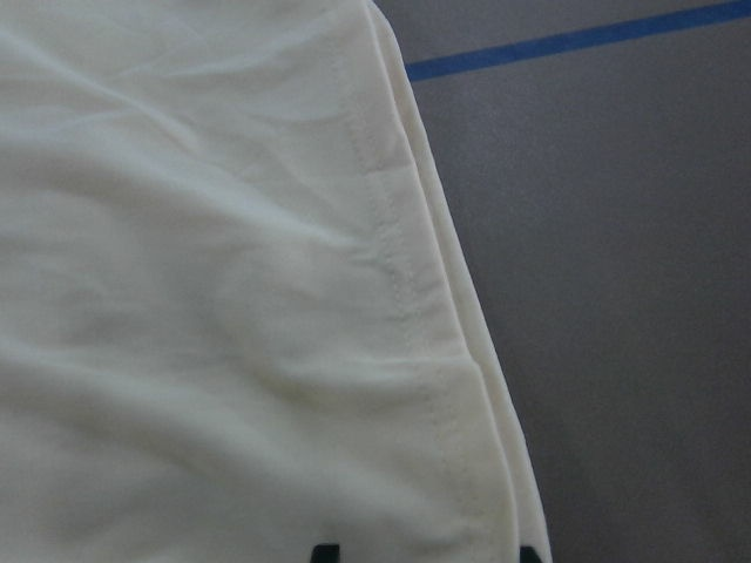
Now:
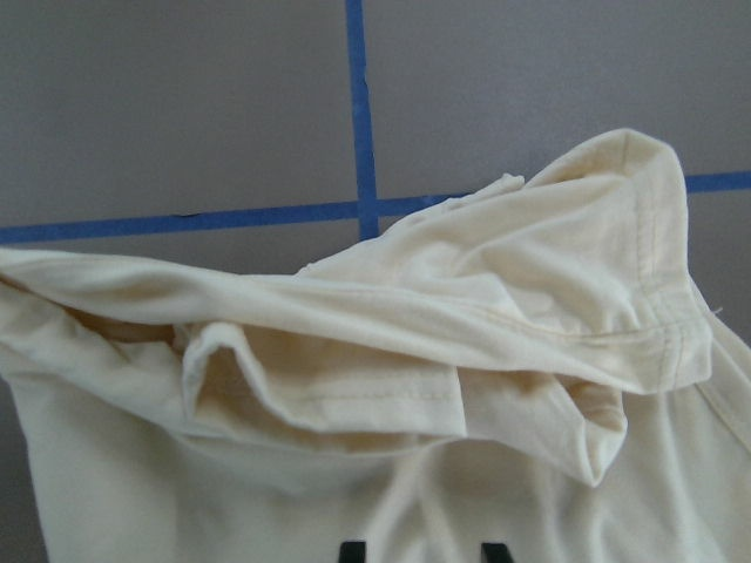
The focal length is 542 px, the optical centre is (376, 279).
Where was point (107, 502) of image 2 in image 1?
out of view
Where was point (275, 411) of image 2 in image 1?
out of view
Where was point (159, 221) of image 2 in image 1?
out of view
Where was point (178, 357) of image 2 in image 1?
out of view
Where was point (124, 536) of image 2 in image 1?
out of view
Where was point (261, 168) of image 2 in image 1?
out of view
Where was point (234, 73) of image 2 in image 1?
out of view
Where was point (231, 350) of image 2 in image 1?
out of view
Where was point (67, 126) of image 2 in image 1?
out of view
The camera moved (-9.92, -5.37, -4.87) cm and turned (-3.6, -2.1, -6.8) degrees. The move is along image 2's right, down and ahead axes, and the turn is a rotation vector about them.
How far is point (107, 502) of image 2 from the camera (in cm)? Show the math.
In image 1: out of view, so can't triangulate
Depth by eye ≈ 21.6 cm
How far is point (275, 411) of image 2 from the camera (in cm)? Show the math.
In image 1: out of view, so can't triangulate
Depth by eye ≈ 17.9 cm
